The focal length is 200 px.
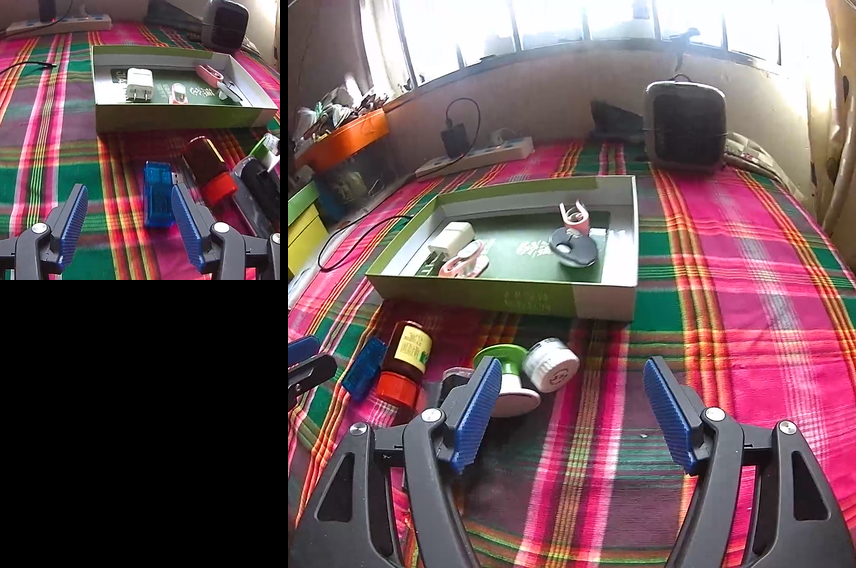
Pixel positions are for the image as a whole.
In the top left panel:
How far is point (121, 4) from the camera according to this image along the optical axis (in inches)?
19.20

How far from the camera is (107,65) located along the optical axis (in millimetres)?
300

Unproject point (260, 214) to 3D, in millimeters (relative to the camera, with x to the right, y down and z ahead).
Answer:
(110, 67, 154)

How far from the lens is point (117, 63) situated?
0.30m

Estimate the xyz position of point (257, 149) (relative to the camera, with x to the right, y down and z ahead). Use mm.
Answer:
(125, 10, 191)

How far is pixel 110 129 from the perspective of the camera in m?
0.20

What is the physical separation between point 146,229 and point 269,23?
0.88m

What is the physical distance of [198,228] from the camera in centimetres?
7.8

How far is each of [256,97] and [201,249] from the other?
28.2cm

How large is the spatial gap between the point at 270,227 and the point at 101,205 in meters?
0.15

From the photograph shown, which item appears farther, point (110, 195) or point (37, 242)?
point (110, 195)

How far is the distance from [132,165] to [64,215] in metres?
0.10

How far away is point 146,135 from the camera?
8.34 inches

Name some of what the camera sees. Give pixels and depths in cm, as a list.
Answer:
- shallow green-and-white cardboard tray (181, 118): 21.1 cm
- tabletop (12, 142): 18.0 cm
- red cap (219, 188): 15.1 cm
- translucent blue plastic usb stick (158, 192): 15.4 cm

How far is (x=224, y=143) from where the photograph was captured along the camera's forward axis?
22.2 cm

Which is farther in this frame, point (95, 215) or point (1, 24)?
point (1, 24)

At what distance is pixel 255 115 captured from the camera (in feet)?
0.77

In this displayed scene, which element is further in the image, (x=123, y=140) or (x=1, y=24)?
(x=1, y=24)
